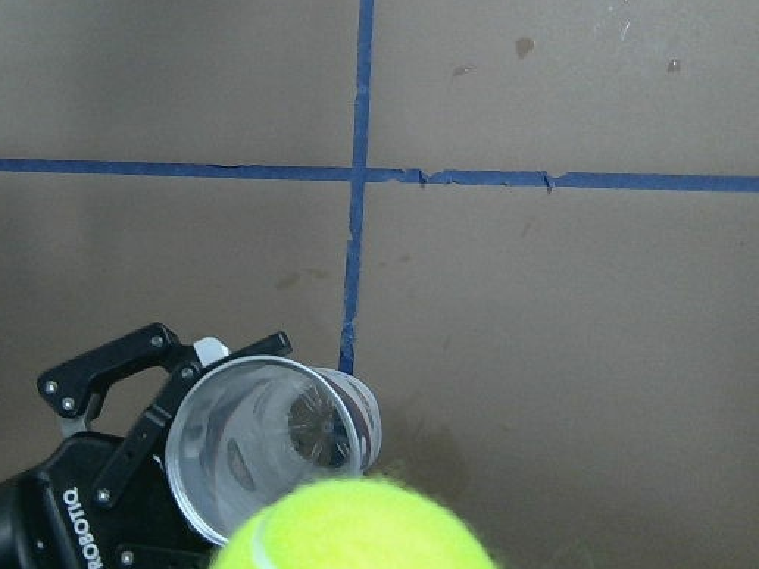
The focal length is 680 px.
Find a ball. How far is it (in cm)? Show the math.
Pixel: (358, 560)
Edges: (218, 553), (487, 553)
Span in the image = 487 − 218 = 269 px
Actual span ≈ 6.1 cm
Distance = focal length × actual span ÷ span in the image = 680 × 6.1 ÷ 269 = 15.4 cm
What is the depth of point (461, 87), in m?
0.470
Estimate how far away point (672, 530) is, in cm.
41.9
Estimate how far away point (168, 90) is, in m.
0.514
